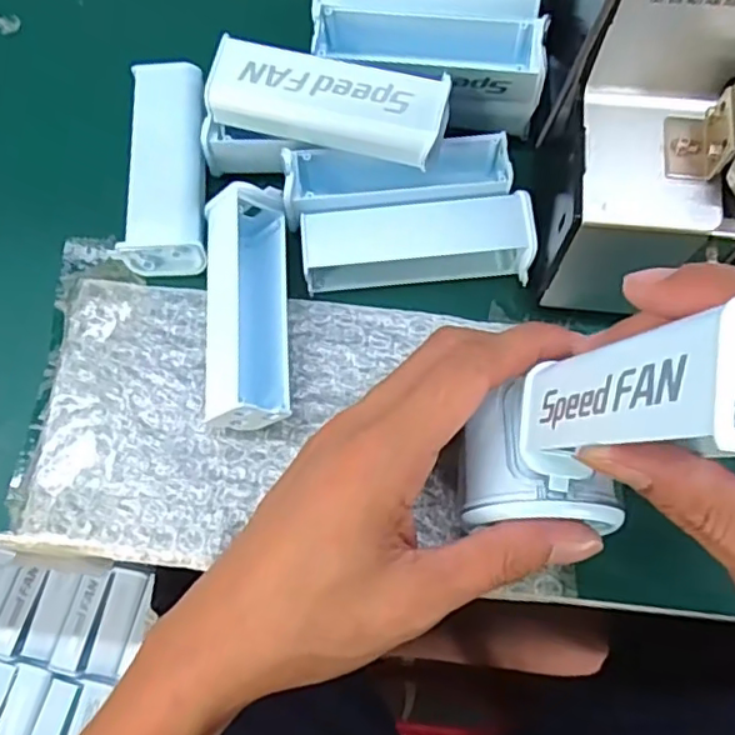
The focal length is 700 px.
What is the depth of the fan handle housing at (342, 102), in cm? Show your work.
Opposite edges: (206, 80), (445, 125)
Actual span ~ 10.4 cm
Span in pixels = sqrt((445 - 206)**2 + (125 - 80)**2) = 243 px
Depth = focal length * actual span / span in pixels = 700 * 10.4 / 243 = 30.0 cm
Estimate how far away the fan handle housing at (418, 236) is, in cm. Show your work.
Opposite edges: (302, 248), (537, 237)
Actual span ~ 10.7 cm
Span in pixels = sqrt((537 - 302)**2 + (248 - 237)**2) = 235 px
Depth = focal length * actual span / span in pixels = 700 * 10.7 / 235 = 31.9 cm
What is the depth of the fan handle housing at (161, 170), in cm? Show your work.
Opposite edges: (161, 63), (161, 277)
Actual span ~ 10.1 cm
Span in pixels = 277 - 63 = 214 px
Depth = focal length * actual span / span in pixels = 700 * 10.1 / 214 = 33.0 cm
